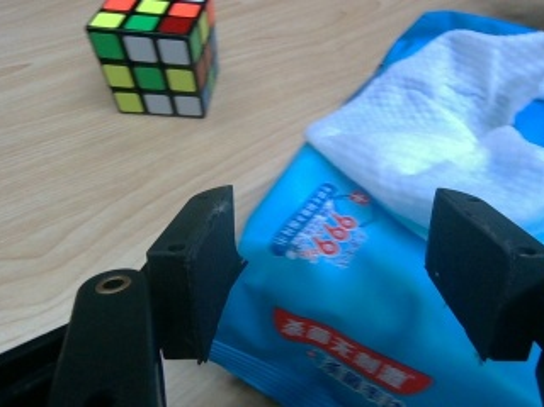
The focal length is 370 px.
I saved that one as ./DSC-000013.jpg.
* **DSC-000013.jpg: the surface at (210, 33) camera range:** 0.234 m
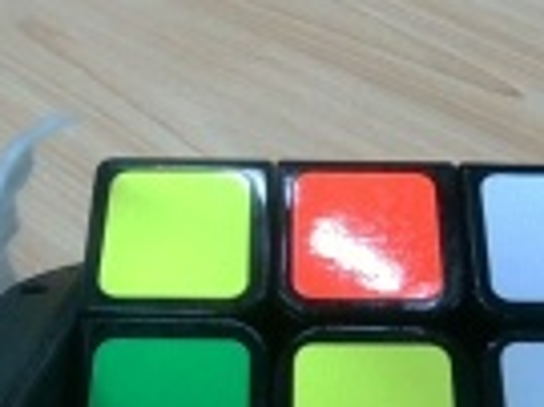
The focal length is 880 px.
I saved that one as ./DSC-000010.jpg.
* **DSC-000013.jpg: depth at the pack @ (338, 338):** 0.112 m
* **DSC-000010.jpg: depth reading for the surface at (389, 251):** 0.087 m
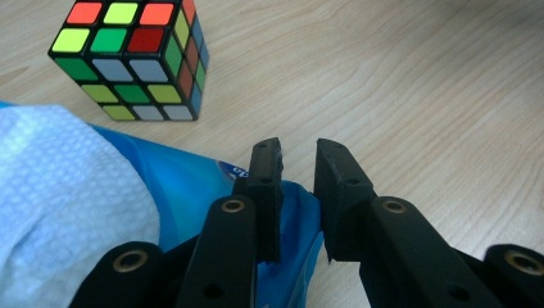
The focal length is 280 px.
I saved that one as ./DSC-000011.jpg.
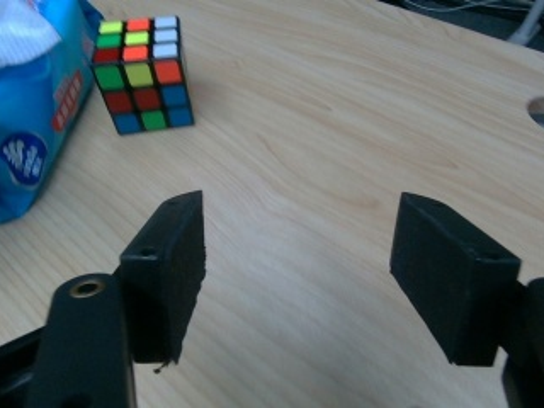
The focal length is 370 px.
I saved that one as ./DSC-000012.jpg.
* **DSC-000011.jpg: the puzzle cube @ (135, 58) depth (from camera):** 0.128 m
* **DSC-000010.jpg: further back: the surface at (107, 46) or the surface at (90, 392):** the surface at (107, 46)
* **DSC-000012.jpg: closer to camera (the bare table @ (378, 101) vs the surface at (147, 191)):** the surface at (147, 191)
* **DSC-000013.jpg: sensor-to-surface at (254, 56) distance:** 0.286 m
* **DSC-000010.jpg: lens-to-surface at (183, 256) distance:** 0.088 m
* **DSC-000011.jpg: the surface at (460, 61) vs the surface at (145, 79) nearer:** the surface at (145, 79)
